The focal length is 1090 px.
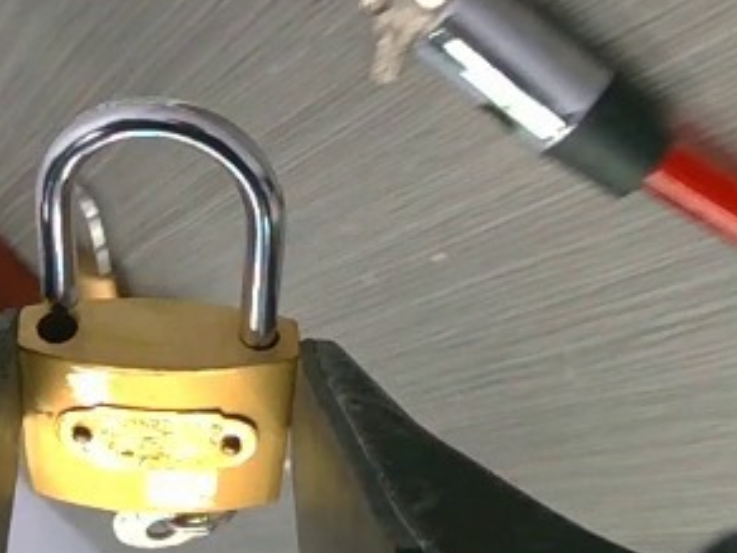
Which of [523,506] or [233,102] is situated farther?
[233,102]

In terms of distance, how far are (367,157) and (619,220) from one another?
2.94 inches

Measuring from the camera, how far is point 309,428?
12.1 cm

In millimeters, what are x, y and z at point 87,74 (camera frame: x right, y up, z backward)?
(-98, 70, -368)

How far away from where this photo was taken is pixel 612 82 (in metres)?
0.257

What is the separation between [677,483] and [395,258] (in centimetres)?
11.6

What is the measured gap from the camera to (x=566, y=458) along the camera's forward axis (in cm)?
39.6

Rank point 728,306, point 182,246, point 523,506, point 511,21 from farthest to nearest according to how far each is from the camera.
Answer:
point 182,246
point 728,306
point 511,21
point 523,506

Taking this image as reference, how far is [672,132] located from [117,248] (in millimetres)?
252

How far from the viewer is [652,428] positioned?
0.360 m

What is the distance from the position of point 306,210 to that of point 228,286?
0.237 ft

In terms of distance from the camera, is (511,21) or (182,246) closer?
(511,21)

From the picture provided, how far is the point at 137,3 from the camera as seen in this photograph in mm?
329

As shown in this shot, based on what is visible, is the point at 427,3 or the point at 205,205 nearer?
the point at 427,3

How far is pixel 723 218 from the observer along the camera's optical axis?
26.7cm

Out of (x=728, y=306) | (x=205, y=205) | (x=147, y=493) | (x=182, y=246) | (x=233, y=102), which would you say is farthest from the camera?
(x=182, y=246)

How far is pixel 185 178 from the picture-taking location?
38.7 cm

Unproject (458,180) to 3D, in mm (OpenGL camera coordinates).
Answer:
(24, 28, -321)

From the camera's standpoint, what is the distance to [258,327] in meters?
0.142

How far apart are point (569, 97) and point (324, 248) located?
139 mm

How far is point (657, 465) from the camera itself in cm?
37.3

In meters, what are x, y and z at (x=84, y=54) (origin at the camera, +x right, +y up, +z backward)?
(-0.097, 0.076, -0.361)

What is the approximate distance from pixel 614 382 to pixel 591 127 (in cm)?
12.0
